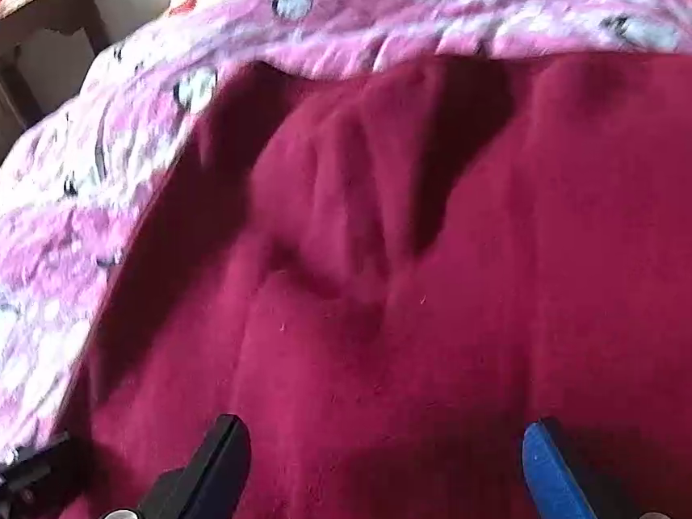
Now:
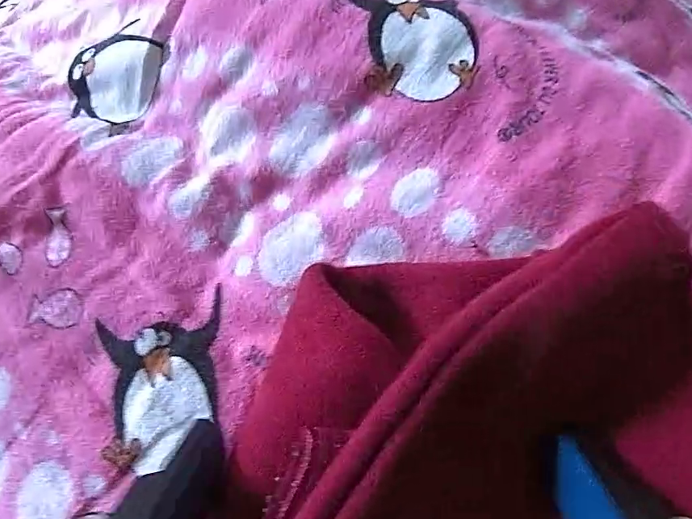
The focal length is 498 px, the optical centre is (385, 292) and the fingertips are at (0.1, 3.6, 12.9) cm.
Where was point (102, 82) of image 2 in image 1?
[81, 182]
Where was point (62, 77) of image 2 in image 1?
[61, 192]
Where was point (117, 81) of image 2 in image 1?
[87, 177]
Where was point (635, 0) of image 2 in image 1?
[336, 4]
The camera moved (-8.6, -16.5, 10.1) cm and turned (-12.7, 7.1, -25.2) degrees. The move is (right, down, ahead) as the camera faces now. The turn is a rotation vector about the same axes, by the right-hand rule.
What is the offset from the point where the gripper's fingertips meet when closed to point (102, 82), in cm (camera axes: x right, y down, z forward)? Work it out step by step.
Match in image 1: (81, 182)
Lens distortion: too large to triangulate
Depth ≈ 15.5 cm
Right of the camera ≈ -10.8 cm
Down from the camera ≈ -8.0 cm
From the fingertips = (right, down, depth) − fingertips = (-10.8, -8.0, 15.5) − (0.1, 3.6, 12.9) = (-10.9, -11.6, 2.6) cm
Would closing now pinch that exact spot? no
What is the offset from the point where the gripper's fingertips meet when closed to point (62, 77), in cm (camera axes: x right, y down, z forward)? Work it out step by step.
Match in image 1: (61, 192)
Lens distortion: too large to triangulate
Depth ≈ 15.9 cm
Right of the camera ≈ -13.3 cm
Down from the camera ≈ -8.9 cm
From the fingertips = (right, down, depth) − fingertips = (-13.3, -8.9, 15.9) − (0.1, 3.6, 12.9) = (-13.4, -12.5, 3.0) cm
Would closing now pinch that exact spot? no
